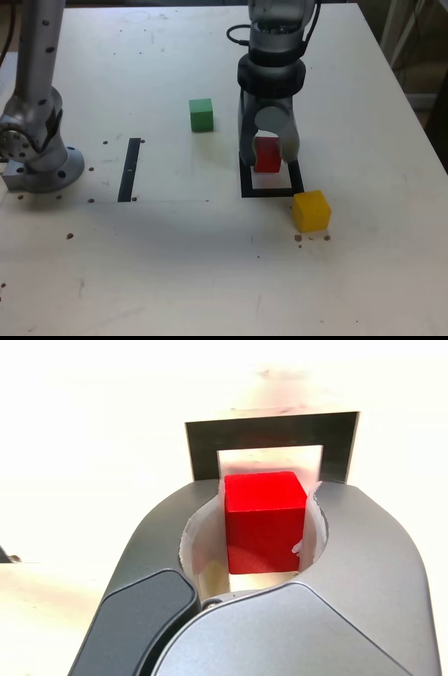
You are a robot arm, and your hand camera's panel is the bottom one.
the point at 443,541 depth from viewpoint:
177 mm
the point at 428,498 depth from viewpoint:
161 mm
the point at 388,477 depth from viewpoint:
156 mm
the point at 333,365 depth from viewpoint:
128 mm
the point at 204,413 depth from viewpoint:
146 mm
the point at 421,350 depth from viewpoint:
122 mm
